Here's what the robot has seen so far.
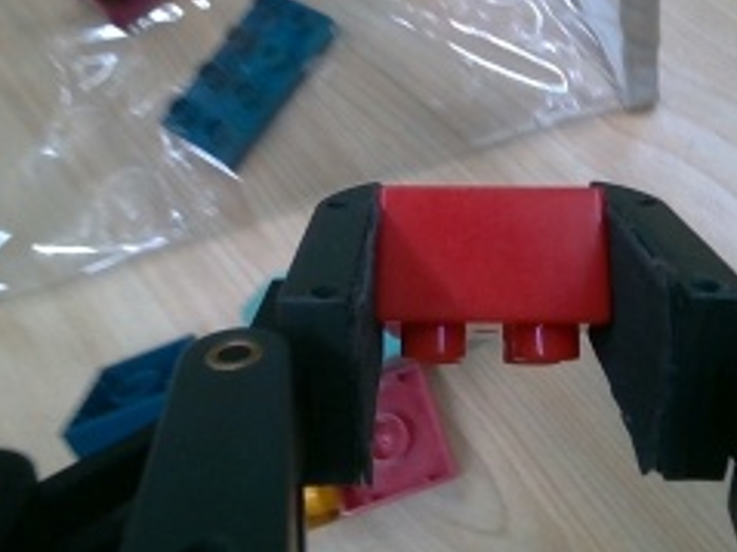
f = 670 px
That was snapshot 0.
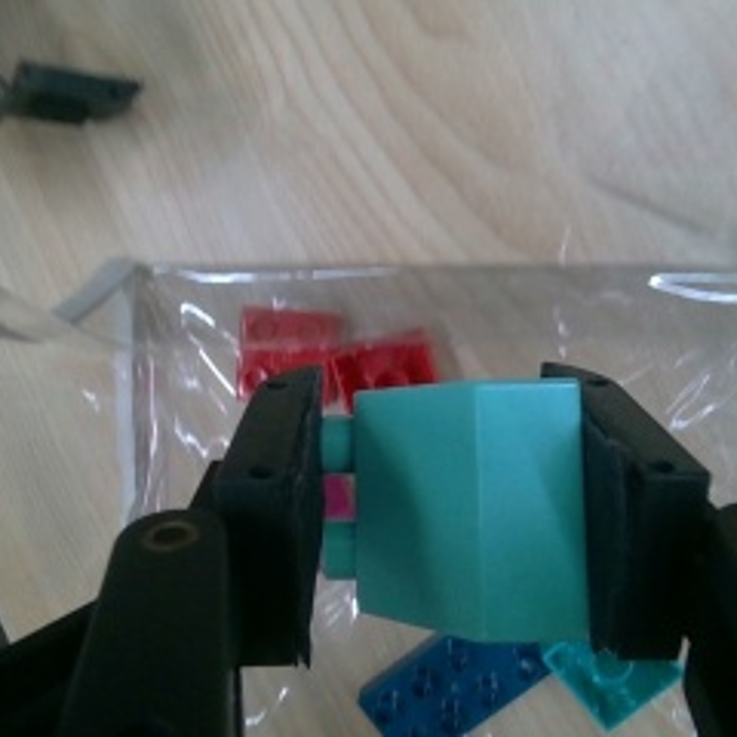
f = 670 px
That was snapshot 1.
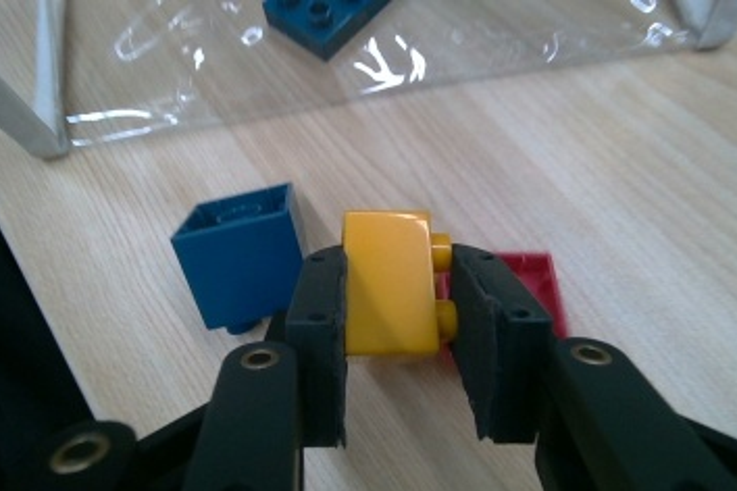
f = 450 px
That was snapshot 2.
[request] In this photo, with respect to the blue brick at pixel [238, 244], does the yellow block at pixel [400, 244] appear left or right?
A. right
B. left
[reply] A. right
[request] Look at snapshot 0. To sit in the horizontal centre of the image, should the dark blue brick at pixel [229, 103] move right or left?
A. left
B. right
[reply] B. right
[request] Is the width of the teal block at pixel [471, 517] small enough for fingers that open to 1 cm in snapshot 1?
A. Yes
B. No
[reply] B. No
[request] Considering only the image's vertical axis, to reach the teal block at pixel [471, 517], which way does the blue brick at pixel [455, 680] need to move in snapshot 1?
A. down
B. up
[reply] B. up
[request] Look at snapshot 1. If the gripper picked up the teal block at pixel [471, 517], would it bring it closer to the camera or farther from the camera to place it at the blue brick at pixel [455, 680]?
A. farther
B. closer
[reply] A. farther
